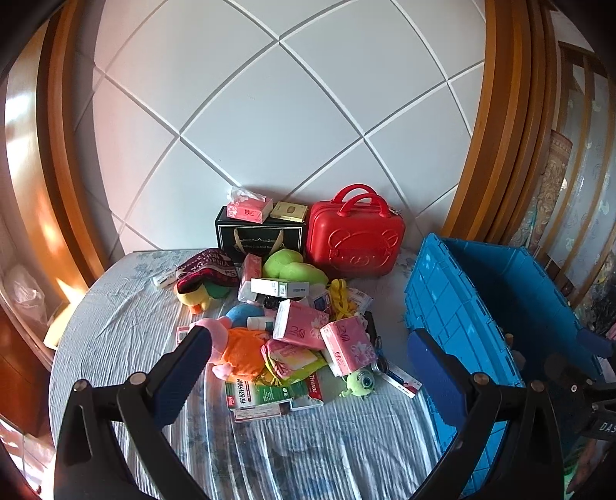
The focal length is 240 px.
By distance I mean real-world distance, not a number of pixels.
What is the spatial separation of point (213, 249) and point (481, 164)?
1.011m

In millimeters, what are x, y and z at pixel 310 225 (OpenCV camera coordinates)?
(8, -104, 706)

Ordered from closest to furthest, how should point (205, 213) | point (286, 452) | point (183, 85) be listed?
point (286, 452) < point (183, 85) < point (205, 213)

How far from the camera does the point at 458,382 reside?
2.62 inches

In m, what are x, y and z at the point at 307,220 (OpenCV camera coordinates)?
(-0.002, -0.127, 0.735)

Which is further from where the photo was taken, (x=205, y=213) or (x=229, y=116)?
(x=205, y=213)

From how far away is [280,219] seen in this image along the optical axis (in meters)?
0.711

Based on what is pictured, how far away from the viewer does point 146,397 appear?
6.1cm

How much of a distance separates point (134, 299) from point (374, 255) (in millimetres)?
805

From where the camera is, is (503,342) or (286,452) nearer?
(503,342)

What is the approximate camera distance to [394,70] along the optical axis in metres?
0.548

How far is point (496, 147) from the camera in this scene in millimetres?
626

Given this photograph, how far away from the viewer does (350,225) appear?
25.82 inches

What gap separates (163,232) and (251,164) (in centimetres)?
43.9

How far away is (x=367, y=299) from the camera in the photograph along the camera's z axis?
0.664 m

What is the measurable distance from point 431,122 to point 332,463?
3.466ft

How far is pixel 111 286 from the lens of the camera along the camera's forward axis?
641 millimetres

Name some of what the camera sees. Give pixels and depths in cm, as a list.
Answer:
- green one-eyed monster toy (360, 383): 46.2 cm
- green plush (293, 267): 65.3 cm
- red bear-embossed case (356, 239): 68.2 cm
- blue crate (454, 308): 36.8 cm
- black gift bag (258, 235): 71.2 cm
